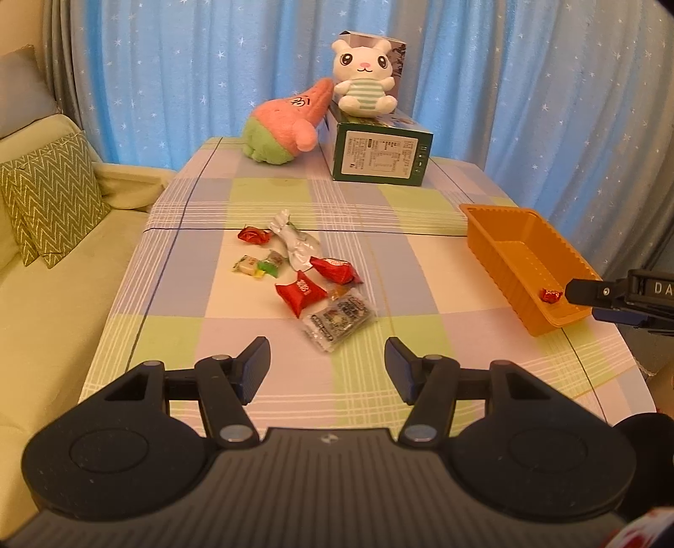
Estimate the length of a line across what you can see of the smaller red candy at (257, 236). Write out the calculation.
Actual size ≈ 4.5 cm
Opposite edges: (239, 231), (269, 239)
Size in the image = √((269 − 239)² + (239 − 231)²) = 31 px
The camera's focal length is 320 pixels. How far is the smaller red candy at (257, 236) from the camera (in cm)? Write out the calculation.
Distance = focal length × actual size ÷ size in the image = 320 × 4.5 ÷ 31 = 46.5 cm
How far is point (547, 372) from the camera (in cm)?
32.9
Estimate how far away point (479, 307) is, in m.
0.410
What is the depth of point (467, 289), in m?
0.436
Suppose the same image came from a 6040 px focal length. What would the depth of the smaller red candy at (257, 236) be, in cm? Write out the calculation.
Distance = focal length × actual size ÷ size in the image = 6040 × 4.5 ÷ 31 = 876.8 cm
